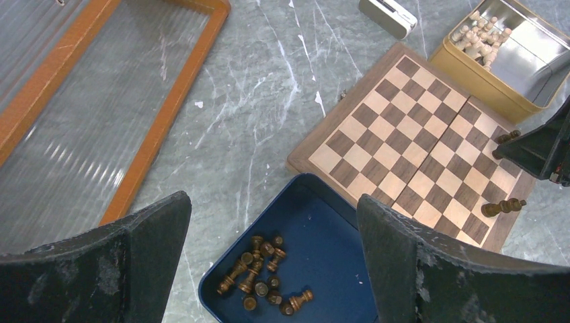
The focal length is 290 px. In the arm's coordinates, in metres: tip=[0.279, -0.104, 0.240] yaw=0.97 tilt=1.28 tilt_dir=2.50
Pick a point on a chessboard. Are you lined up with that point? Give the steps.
Chessboard: at (400, 145)
Where the gripper would land if it went straight down: (256, 245)
Gap right in the picture ≈ 0.197 m
Gap up in the picture ≈ 0.140 m
Picture right, in the arm's axes = (cos(yaw), sin(yaw)) = (cos(0.97), sin(0.97)) = (0.565, 0.825)
Picture up, in the arm's axes = (-sin(yaw), cos(yaw)) = (-0.825, 0.565)
Move = gap right * picture right + gap up * picture up = 0.197 * (0.565, 0.825) + 0.140 * (-0.825, 0.565) = (-0.004, 0.242) m
New position = tip + move = (0.279, -0.104) + (-0.004, 0.242) = (0.275, 0.138) m
Length of the move = sqrt((-0.004)^2 + 0.242^2) = 0.242 m
Lined up (within 0.02 m)? 0.242 >= 0.02, so no
